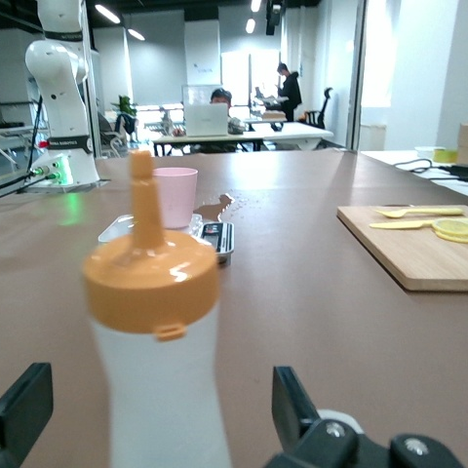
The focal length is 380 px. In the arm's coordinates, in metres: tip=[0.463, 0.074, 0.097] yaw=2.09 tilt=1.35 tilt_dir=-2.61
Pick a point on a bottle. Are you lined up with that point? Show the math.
Bottle: at (152, 278)
Going straight down, the gripper lands at: (165, 372)
Offset right in the image ≈ 0.002 m
Offset up in the image ≈ -0.023 m, ignoring height (the point only appears above the landing spot because of the viewpoint)
Image right, in the arm's axes = (cos(yaw), sin(yaw)) = (cos(2.09), sin(2.09)) = (-0.496, 0.868)
Image up, in the arm's axes = (-sin(yaw), cos(yaw)) = (-0.868, -0.496)
Move = offset right · image right + offset up · image up = 0.002 · (-0.496, 0.868) + (-0.023) · (-0.868, -0.496) = (0.019, 0.013) m
New position = tip + move = (0.463, 0.074) + (0.019, 0.013) = (0.482, 0.087) m
Length of the move = √(0.019² + 0.013²) = 0.023 m
Lined up (within 0.02 m)? 0.023 ≥ 0.02, so no
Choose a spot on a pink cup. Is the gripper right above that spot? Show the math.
Pink cup: at (175, 180)
Going straight down, the gripper lands at: (165, 372)
Offset right in the image ≈ -0.006 m, ignoring height (the point only appears right of the landing spot because of the viewpoint)
Offset up in the image ≈ 0.401 m
Image right, in the arm's axes = (cos(yaw), sin(yaw)) = (cos(2.09), sin(2.09)) = (-0.496, 0.868)
Image up, in the arm's axes = (-sin(yaw), cos(yaw)) = (-0.868, -0.496)
Move = offset right · image right + offset up · image up = -0.006 · (-0.496, 0.868) + 0.401 · (-0.868, -0.496) = (-0.345, -0.204) m
New position = tip + move = (0.463, 0.074) + (-0.345, -0.204) = (0.118, -0.130) m
Length of the move = √((-0.345)² + (-0.204)²) = 0.401 m
Lined up (within 0.02 m)? 0.401 ≥ 0.02, so no
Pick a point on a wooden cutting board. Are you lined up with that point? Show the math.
Wooden cutting board: at (425, 262)
Going straight down, the gripper lands at: (165, 372)
Offset right in the image ≈ 0.302 m
Offset up in the image ≈ 0.291 m
Image right, in the arm's axes = (cos(yaw), sin(yaw)) = (cos(2.09), sin(2.09)) = (-0.496, 0.868)
Image up, in the arm's axes = (-sin(yaw), cos(yaw)) = (-0.868, -0.496)
Move = offset right · image right + offset up · image up = 0.302 · (-0.496, 0.868) + 0.291 · (-0.868, -0.496) = (-0.402, 0.118) m
New position = tip + move = (0.463, 0.074) + (-0.402, 0.118) = (0.061, 0.192) m
Length of the move = √((-0.402)² + 0.118²) = 0.419 m
Lined up (within 0.02 m)? 0.419 ≥ 0.02, so no
